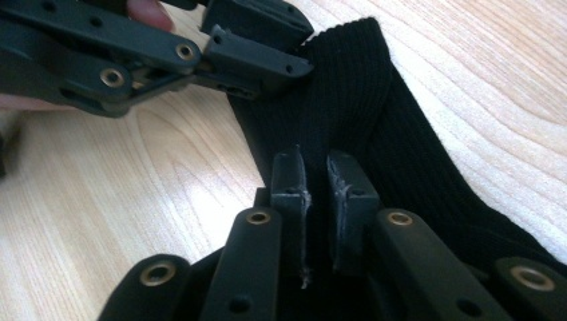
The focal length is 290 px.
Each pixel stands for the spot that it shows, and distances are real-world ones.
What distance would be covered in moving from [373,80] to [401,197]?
42mm

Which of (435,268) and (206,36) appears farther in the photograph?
(206,36)

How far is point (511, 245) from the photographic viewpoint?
84 millimetres

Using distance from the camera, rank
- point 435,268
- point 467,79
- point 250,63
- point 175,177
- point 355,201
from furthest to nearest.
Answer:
point 175,177, point 467,79, point 250,63, point 355,201, point 435,268

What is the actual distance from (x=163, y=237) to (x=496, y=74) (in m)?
0.164

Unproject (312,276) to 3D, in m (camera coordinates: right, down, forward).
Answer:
(0.009, 0.037, 0.093)

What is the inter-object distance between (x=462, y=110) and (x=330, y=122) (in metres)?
0.062

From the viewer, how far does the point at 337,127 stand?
100 mm

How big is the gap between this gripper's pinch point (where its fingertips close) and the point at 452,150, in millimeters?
59

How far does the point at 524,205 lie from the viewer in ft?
0.354

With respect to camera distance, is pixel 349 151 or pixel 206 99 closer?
pixel 349 151

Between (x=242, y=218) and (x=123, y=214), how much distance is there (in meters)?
0.103

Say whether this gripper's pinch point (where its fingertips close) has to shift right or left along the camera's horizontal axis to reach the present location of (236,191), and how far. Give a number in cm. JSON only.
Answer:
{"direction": "left", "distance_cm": 3.1}

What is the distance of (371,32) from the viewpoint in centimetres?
11.0

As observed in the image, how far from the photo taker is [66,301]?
140mm

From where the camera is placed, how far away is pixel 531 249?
0.085 metres

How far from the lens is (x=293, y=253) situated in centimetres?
7.6

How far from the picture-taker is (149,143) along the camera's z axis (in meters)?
0.152

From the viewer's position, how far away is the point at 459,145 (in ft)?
0.387

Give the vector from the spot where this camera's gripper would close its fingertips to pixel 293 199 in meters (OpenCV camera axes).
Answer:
(-0.006, 0.004, -0.037)

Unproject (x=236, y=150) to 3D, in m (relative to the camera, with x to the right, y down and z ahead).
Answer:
(-0.023, -0.005, 0.140)

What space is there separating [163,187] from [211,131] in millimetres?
37

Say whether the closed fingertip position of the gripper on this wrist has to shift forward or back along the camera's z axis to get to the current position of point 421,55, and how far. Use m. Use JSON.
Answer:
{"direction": "forward", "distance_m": 0.018}

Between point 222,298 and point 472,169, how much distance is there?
110 mm

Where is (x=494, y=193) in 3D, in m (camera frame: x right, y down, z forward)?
(0.081, 0.013, 0.111)

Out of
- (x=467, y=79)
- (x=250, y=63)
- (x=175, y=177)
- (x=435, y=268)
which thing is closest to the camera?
(x=435, y=268)

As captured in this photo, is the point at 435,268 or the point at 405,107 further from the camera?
the point at 405,107
